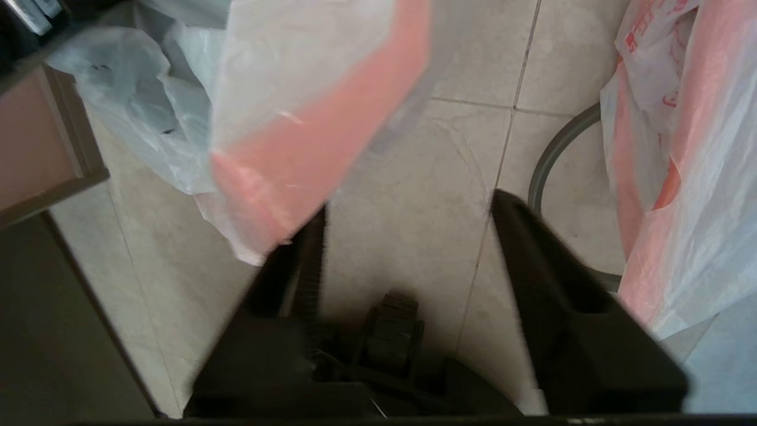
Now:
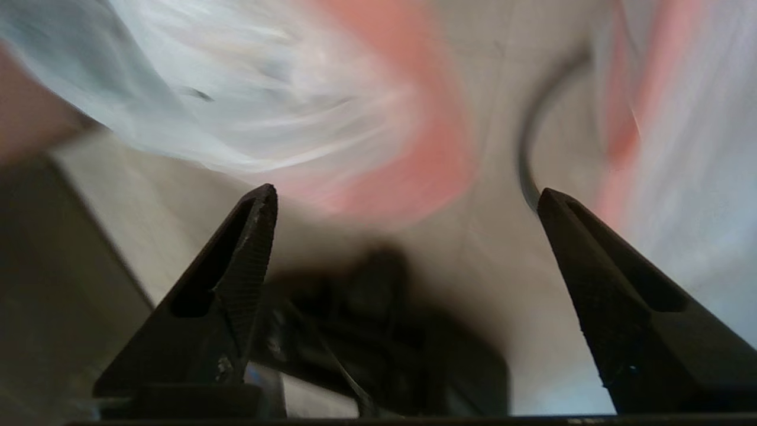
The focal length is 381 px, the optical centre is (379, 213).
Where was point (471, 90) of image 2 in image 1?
[487, 142]
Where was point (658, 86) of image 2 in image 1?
[692, 138]
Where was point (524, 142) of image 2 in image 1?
[536, 189]
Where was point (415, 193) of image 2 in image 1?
[430, 238]
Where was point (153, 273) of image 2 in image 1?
[138, 328]
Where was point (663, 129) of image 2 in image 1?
[699, 174]
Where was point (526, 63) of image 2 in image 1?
[538, 118]
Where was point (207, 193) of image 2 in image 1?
[212, 241]
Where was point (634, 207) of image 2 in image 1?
[676, 243]
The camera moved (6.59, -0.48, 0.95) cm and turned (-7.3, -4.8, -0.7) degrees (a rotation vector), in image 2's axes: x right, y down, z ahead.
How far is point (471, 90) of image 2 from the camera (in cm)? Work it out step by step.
Match in image 1: (487, 142)
Lens distortion: small
Corrected for the turn = (487, 142) rotated by (7.3, 4.8, 0.7) degrees = (528, 89)
Parallax in x = 528 − 471 = 57 px
Pixels from centre = 528 − 379 = 149 px
Depth = (focal length × move right − pixels from centre × move ahead) / parallax = (381 × 6.59 − 149 × 0.95) / 57 = (2510.79 − 141.55) / 57 = 2369.24 / 57 = 41.6 cm
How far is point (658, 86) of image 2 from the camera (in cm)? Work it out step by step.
Match in image 1: (692, 138)
Lens distortion: small
Corrected for the turn = (692, 138) rotated by (7.3, 4.8, 0.7) degrees = (764, 82)
Parallax in x = 764 − 658 = 106 px
Pixels from centre = 764 − 379 = 385 px
Depth = (focal length × move right − pixels from centre × move ahead) / parallax = (381 × 6.59 − 385 × 0.95) / 106 = (2510.79 − 365.75) / 106 = 2145.04 / 106 = 20.2 cm
